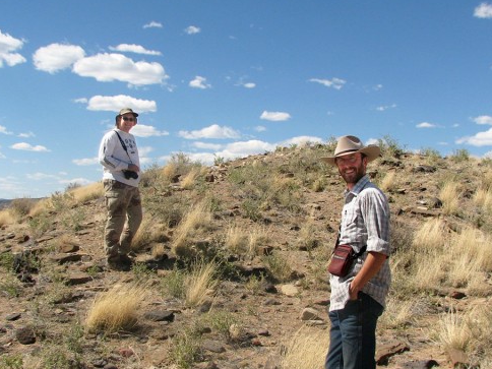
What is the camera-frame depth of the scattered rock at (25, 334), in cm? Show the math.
Edges: (14, 335), (36, 335)
Physical size parallel to the image plane ≈ 22.0 cm
Size in the image = 36 - 14 = 22 px
Focal length ≈ 490 px
Depth = focal length * physical size / size in the image = 490 * 22.0 / 22 = 490.0 cm
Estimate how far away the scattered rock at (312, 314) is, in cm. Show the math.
Edges: (299, 315), (325, 316)
Physical size parallel to the image plane ≈ 31.4 cm
Size in the image = sqrt((325 - 299)^2 + (316 - 315)^2) = 26 px
Depth = focal length * physical size / size in the image = 490 * 31.4 / 26 = 591.8 cm
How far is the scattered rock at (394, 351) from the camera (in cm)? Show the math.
Edges: (376, 364), (408, 344)
Physical size parallel to the image plane ≈ 37.5 cm
Size in the image = sqrt((408 - 376)^2 + (364 - 344)^2) = 38 px
Depth = focal length * physical size / size in the image = 490 * 37.5 / 38 = 483.6 cm
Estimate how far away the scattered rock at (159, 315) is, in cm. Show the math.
Edges: (144, 316), (174, 316)
Physical size parallel to the image plane ≈ 34.7 cm
Size in the image = 174 - 144 = 30 px
Depth = focal length * physical size / size in the image = 490 * 34.7 / 30 = 566.8 cm
